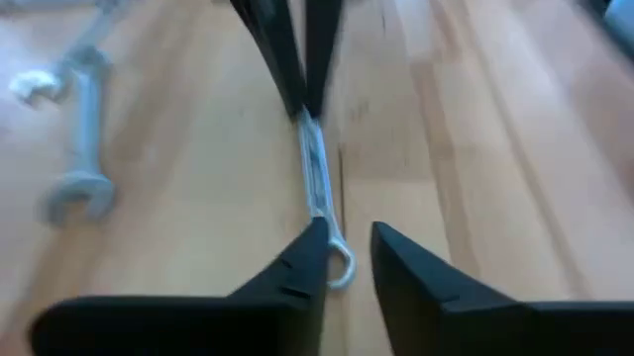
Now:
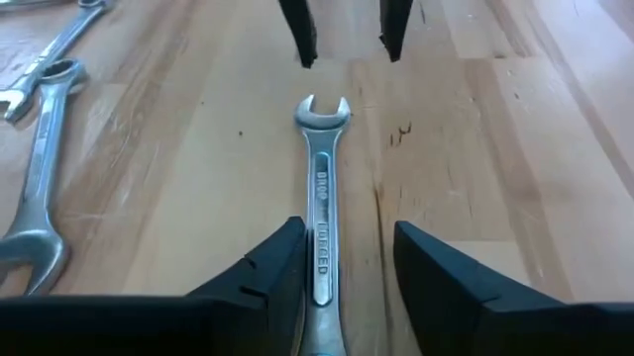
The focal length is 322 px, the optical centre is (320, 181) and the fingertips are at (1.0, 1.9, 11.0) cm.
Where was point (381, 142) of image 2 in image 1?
[345, 117]
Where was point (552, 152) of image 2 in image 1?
[465, 124]
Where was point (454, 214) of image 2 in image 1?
[393, 164]
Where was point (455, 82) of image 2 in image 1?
[404, 77]
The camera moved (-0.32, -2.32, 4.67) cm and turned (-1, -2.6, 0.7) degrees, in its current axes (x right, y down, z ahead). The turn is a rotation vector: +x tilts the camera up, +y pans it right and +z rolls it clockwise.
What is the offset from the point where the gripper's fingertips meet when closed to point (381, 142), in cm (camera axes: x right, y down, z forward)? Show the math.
Match in image 1: (345, 117)
Lens distortion: small
With the camera's turn undone = (345, 117) rotated by (1, 2.6, -0.7) degrees = (359, 110)
Shift in y = 110 - 142 = -32 px
Pixels from centre = 110 - 181 = -71 px
Depth = (focal length * move down - pixels from centre * move ahead) / shift = (322 * (-2.32) - (-71) * 4.67) / (-32) = (-747.04 - (-331.57)) / (-32) = -415.47 / (-32) = 13.0 cm
Right of the camera = (x - centre x) * depth / focal length = (381 - 320) * 13.0 / 322 = 2.5 cm
Down from the camera = (y - centre y) * depth / focal length = (142 - 181) * 13.0 / 322 = -1.6 cm
Offset = (right, down, depth) - fingertips = (2.5, -1.6, 13.0) - (1.0, 1.9, 11.0) = (1.5, -3.5, 2.0) cm
Between the fingers? no
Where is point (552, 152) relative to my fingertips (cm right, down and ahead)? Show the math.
Match in image 1: (465, 124)
Lens distortion: small
With the camera's turn undone = (465, 124) rotated by (1, 2.6, -0.7) degrees = (483, 115)
Shift in x = 483 - 552 = -69 px
Pixels from centre = 483 - 320 = 163 px
Depth = (focal length * move right - pixels from centre * move ahead) / shift = (322 * (-0.32) - 163 * 4.67) / (-69) = (-103.04 - 761.21) / (-69) = -864.25 / (-69) = 12.5 cm
Right of the camera = (x - centre x) * depth / focal length = (552 - 320) * 12.5 / 322 = 9.0 cm
Down from the camera = (y - centre y) * depth / focal length = (152 - 181) * 12.5 / 322 = -1.1 cm
Offset = (right, down, depth) - fingertips = (9.0, -1.1, 12.5) - (1.0, 1.9, 11.0) = (8.0, -3.0, 1.5) cm
Between the fingers? no
